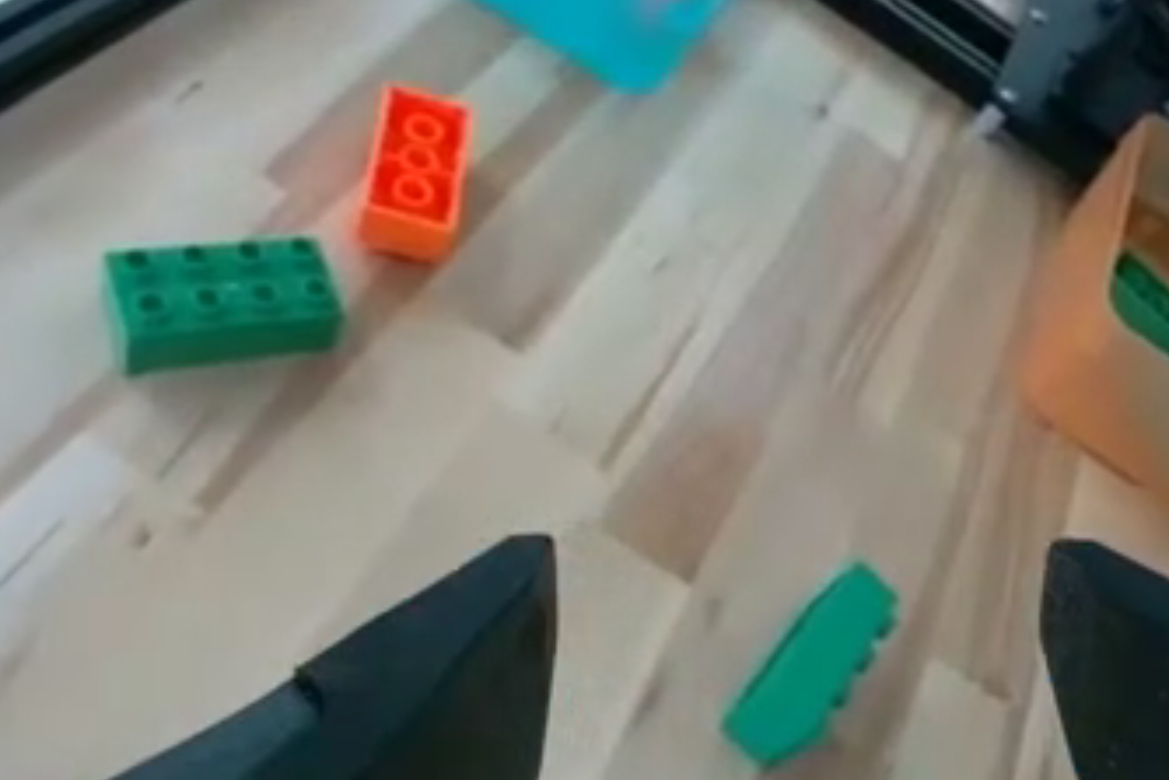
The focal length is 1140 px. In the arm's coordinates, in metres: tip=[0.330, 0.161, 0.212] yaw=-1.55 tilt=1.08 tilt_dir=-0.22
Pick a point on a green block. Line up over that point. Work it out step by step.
Green block: pixel (208, 302)
Where the gripper would land: below the image
Gap right in the image: about -0.090 m
Gap up in the image: about 0.185 m
Image right, in the arm's axes = (cos(yaw), sin(yaw)) = (cos(-1.55), sin(-1.55)) = (0.021, -1.000)
Image up, in the arm's axes = (-sin(yaw), cos(yaw)) = (1.000, 0.021)
Move = gap right * image right + gap up * image up = -0.090 * (0.021, -1.000) + 0.185 * (1.000, 0.021) = (0.183, 0.094) m
Target = tip + move = (0.330, 0.161) + (0.183, 0.094) = (0.513, 0.255) m
Distance to move = sqrt(0.183^2 + 0.094^2) = 0.206 m
Lined up before moving (within 0.02 m)? 0.206 >= 0.02, so no
